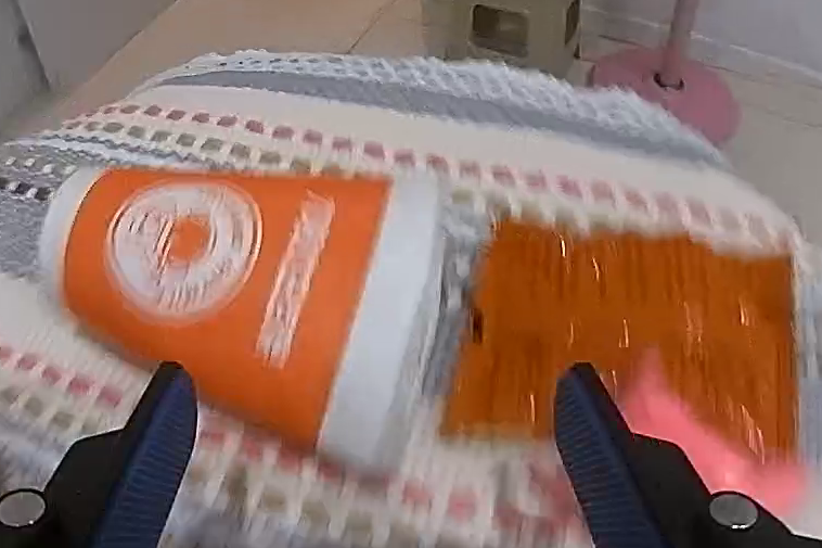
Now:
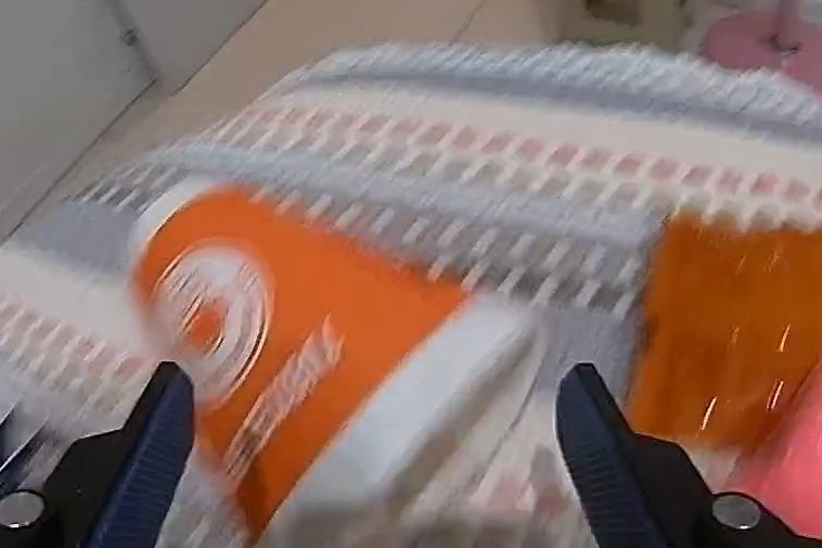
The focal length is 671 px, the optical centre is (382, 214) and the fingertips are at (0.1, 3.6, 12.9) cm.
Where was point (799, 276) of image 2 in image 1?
[633, 279]
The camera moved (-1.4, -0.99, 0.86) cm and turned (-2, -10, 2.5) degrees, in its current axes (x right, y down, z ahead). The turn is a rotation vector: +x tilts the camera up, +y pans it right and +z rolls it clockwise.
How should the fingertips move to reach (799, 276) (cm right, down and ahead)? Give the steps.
Match in image 1: (633, 279)
Lens distortion: too large to triangulate
Depth ≈ 17.8 cm
Right of the camera ≈ 12.9 cm
Down from the camera ≈ 1.9 cm
Offset = (right, down, depth) - fingertips = (12.9, 1.9, 17.8) - (0.1, 3.6, 12.9) = (12.8, -1.7, 4.9) cm
Would closing now pinch that exact spot? no
